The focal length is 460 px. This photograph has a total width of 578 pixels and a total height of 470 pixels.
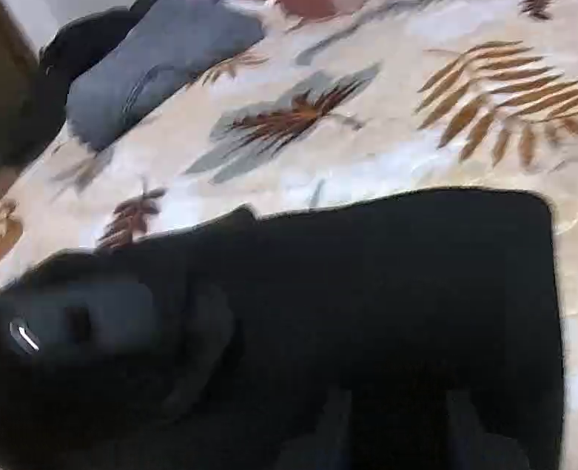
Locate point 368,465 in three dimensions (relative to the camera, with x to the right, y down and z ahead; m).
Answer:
(0.020, 0.065, 0.117)

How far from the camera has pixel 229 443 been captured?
0.471 feet

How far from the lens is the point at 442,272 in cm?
13.8

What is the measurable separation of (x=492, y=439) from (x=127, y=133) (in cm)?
47.5

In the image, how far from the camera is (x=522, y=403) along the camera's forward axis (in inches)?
4.26

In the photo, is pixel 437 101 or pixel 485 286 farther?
pixel 437 101

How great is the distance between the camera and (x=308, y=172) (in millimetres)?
283

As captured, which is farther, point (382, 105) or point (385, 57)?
point (385, 57)

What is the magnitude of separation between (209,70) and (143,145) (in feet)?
0.425

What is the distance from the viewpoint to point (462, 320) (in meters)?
0.126

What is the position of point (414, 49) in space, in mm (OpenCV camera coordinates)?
(98, -159, 352)

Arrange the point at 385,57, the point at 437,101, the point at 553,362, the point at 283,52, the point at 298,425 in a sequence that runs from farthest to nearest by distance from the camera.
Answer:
the point at 283,52 > the point at 385,57 > the point at 437,101 > the point at 298,425 > the point at 553,362

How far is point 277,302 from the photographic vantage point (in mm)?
160

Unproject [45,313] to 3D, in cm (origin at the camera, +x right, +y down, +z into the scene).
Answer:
(-6.3, 1.7, 10.2)

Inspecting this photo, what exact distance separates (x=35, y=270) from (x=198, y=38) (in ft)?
1.138

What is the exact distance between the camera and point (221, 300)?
6.81 inches

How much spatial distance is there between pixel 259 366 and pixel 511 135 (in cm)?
18.6

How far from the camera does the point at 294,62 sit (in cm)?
43.9

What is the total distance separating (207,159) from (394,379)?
275mm

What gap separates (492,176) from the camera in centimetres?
21.5

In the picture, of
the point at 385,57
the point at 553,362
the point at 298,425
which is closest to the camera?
the point at 553,362

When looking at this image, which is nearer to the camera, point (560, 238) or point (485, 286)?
point (485, 286)

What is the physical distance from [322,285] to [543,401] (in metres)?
0.082
